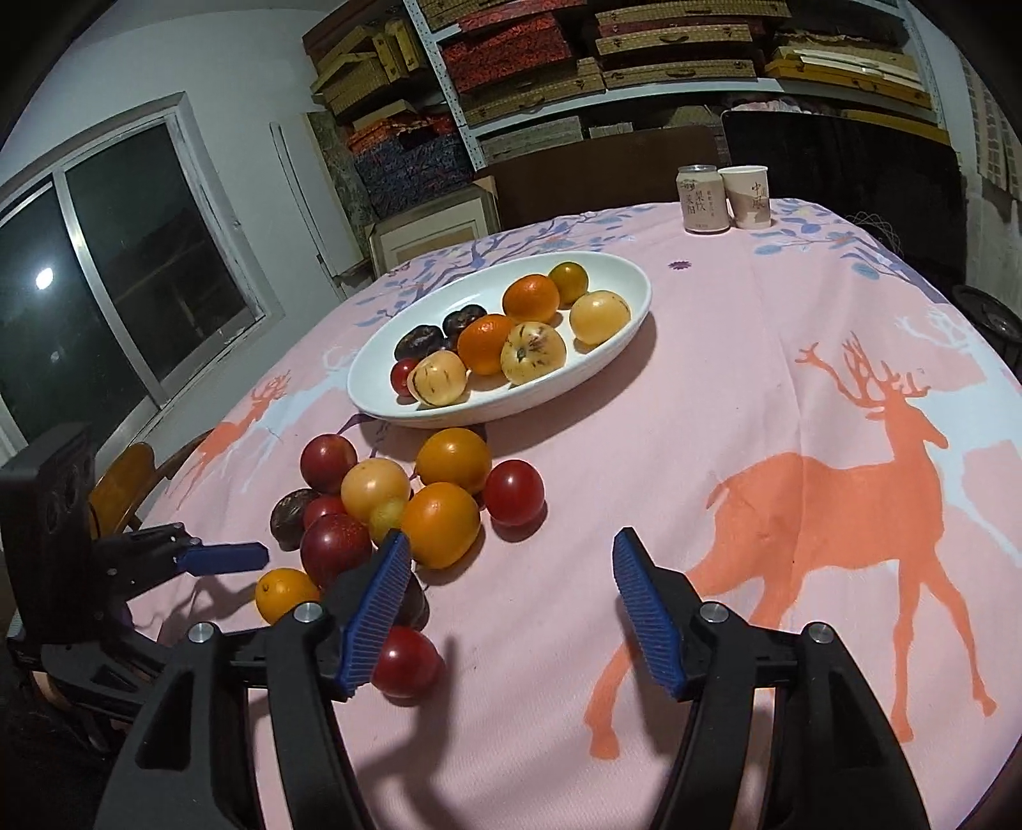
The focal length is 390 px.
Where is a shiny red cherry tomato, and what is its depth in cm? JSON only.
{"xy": [512, 494], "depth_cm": 17.3}
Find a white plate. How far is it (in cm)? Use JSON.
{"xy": [509, 399], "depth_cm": 20.9}
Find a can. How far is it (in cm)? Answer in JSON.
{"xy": [701, 186], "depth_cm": 37.9}
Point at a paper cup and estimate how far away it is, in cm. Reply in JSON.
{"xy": [747, 186], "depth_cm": 36.0}
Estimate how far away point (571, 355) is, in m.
0.273
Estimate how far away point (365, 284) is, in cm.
164.6
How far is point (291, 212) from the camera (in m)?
1.236
